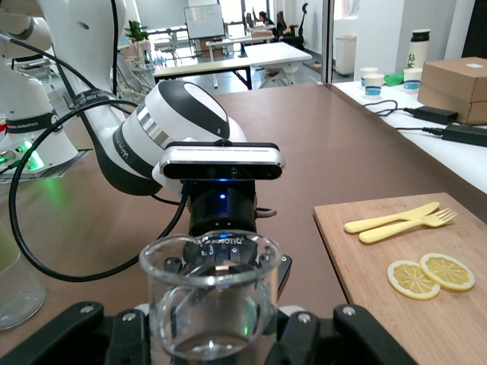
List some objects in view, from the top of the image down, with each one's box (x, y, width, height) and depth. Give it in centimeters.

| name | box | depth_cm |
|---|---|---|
| white bottle | [406, 29, 25, 39] | 118.9 |
| brown cardboard box | [418, 57, 69, 68] | 81.7 |
| paper cup | [403, 68, 19, 26] | 115.0 |
| paper cup | [364, 74, 20, 25] | 112.1 |
| black power adapter | [404, 106, 53, 19] | 87.3 |
| black power adapter | [422, 125, 65, 22] | 72.9 |
| wooden cutting board | [314, 193, 173, 172] | 30.6 |
| yellow knife | [344, 202, 96, 31] | 44.9 |
| yellow fork | [359, 208, 98, 35] | 44.7 |
| lemon slice | [420, 253, 55, 37] | 36.3 |
| lemon slice | [387, 260, 54, 40] | 36.3 |

